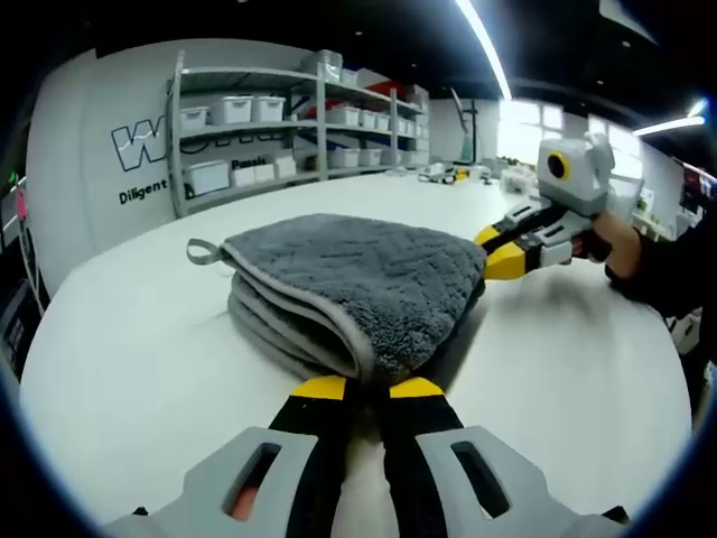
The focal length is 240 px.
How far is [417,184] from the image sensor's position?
964mm

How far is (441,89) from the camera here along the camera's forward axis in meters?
4.235

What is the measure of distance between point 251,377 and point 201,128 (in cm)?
212.9

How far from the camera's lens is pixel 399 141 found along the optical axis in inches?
166.42

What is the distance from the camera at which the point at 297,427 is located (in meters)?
0.066

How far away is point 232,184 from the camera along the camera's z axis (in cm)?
194.6

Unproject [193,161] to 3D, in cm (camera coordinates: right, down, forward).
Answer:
(-167.4, -104.9, 173.2)

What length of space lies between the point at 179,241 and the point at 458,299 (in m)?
0.536

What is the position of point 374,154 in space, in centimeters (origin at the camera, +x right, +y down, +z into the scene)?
(17.2, -166.9, 320.3)

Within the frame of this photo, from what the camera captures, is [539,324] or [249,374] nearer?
[249,374]

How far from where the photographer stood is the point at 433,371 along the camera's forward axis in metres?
0.139

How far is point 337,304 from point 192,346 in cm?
14.9

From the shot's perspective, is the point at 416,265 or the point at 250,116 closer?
the point at 416,265

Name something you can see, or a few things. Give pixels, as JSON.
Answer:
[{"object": "white table", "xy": [134, 358]}, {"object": "lettered wall", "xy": [101, 146]}, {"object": "folded grey towel", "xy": [359, 279]}]

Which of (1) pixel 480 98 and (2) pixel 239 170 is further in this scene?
(1) pixel 480 98

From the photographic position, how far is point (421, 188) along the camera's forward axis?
84.2cm

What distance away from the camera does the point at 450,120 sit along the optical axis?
4.615m

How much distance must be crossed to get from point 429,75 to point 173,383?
5.472 meters
